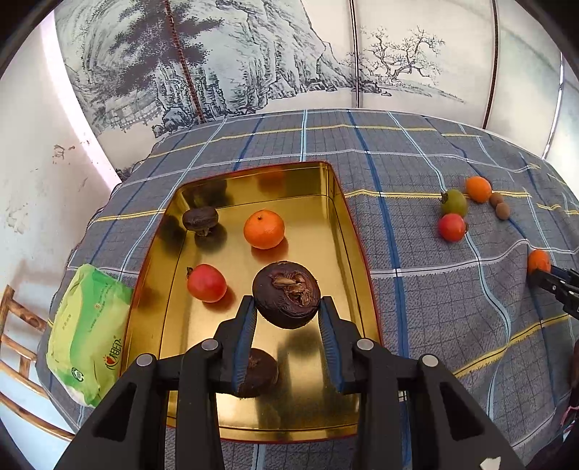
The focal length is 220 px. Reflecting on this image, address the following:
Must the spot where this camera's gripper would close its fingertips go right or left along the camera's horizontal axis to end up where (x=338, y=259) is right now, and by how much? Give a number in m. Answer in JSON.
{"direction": "right", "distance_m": 0.048}

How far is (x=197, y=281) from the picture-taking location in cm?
17.1

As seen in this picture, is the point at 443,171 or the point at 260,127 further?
the point at 260,127

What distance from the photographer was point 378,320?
0.115 m

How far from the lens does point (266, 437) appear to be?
11.5 centimetres

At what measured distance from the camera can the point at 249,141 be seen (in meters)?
0.388

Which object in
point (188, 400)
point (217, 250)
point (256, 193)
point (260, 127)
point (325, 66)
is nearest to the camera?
point (188, 400)

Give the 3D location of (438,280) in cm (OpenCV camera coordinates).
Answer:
(14.2, 3.3, 17.3)

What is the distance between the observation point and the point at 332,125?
0.394 meters

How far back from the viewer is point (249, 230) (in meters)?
0.203

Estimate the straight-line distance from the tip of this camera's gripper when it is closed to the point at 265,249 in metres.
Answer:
0.089

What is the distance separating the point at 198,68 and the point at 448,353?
0.794 meters

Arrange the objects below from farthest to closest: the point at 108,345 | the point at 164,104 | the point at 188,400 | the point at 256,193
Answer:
the point at 164,104
the point at 256,193
the point at 108,345
the point at 188,400

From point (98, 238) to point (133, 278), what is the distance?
6.46 inches

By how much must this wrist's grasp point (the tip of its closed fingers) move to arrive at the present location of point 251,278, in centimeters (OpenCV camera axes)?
(-3.3, -0.5, 7.3)

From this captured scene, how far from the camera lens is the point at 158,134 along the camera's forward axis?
0.622 meters

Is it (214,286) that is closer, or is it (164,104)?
(214,286)

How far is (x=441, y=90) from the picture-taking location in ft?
1.449

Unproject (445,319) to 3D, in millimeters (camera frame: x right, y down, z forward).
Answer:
(136, 64, 150)

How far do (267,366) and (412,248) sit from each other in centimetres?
17.2

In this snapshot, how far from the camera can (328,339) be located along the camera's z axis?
0.295 feet

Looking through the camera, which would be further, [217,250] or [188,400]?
[217,250]

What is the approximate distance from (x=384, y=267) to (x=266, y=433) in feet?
0.564

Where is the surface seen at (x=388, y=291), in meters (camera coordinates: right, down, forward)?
(0.086, 0.040, 0.176)

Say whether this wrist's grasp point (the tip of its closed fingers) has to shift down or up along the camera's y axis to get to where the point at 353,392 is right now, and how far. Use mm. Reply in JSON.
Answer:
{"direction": "down", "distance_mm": 17}

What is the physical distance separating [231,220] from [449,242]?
25.0 centimetres

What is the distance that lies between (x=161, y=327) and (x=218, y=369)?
5.59 inches
